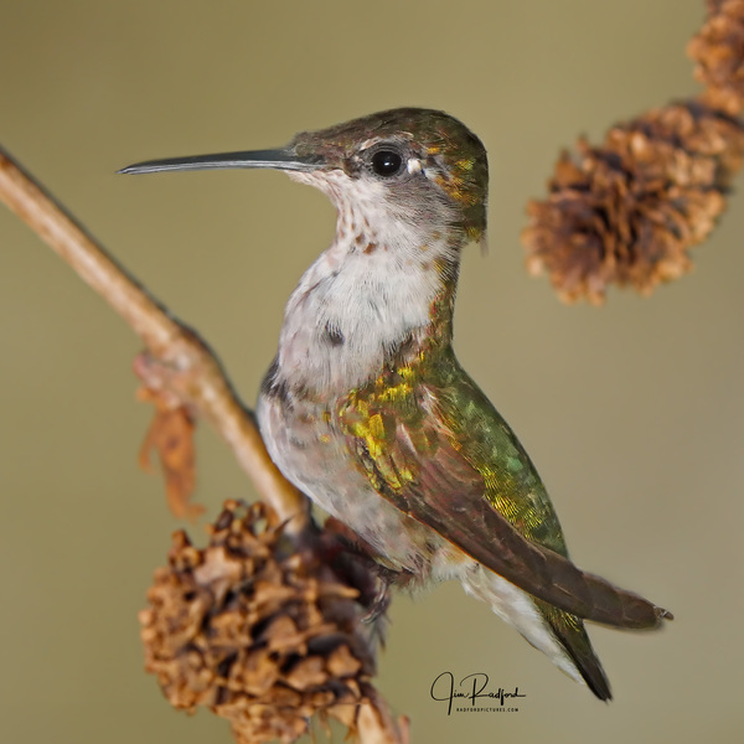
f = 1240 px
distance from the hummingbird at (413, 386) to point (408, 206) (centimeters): 1.9
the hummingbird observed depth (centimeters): 12.7
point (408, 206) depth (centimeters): 12.8
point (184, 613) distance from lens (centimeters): 12.6
